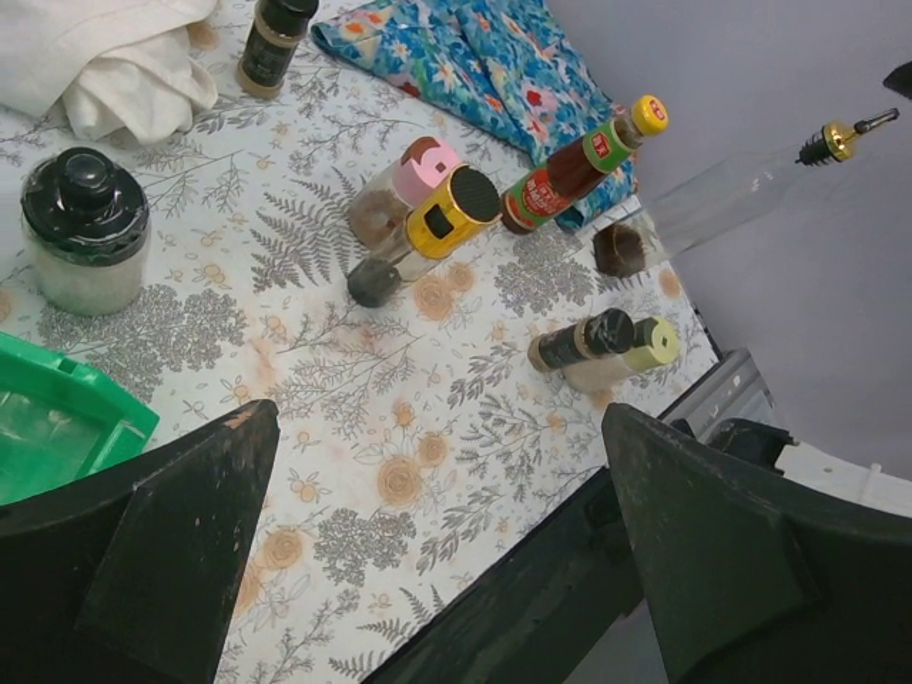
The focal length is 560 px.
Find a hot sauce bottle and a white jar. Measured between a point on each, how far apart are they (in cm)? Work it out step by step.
Hot sauce bottle: at (580, 164), depth ≈ 50.3 cm
White jar: at (657, 345), depth ≈ 51.2 cm
Difference in the image plane ≈ 17.9 cm
Depth difference = 51.2 − 50.3 = 0.9 cm
Total distance = √(difference in the image plane² + depth difference²) = √(17.9² + 0.9²) = 17.9 cm
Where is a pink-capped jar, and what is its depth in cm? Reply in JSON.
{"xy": [409, 178], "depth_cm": 42.2}
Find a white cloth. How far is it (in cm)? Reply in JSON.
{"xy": [121, 64], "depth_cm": 37.3}
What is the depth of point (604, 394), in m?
0.613
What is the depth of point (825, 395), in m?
0.719
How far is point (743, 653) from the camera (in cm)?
8.1
